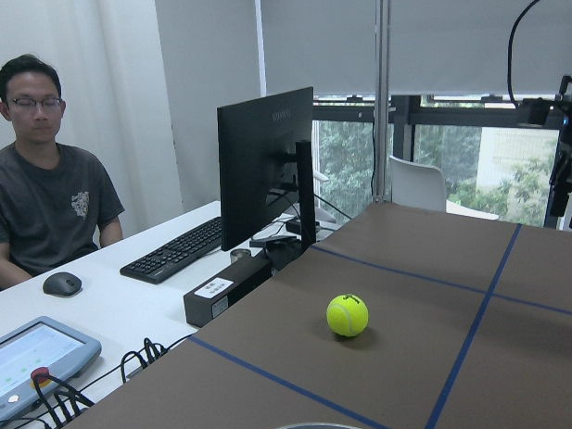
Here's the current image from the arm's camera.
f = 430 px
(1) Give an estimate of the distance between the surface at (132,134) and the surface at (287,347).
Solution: Approx. 1.926 m
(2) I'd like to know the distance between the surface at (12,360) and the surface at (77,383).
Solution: Approx. 0.140 m
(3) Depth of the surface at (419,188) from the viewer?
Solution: Approx. 2.001 m
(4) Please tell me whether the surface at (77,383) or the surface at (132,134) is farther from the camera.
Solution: The surface at (132,134)
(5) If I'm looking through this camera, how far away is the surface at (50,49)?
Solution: Approx. 2.176 m
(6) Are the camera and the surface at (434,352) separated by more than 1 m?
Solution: No
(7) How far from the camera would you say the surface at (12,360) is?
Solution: Approx. 0.797 m
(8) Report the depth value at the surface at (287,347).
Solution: Approx. 0.691 m
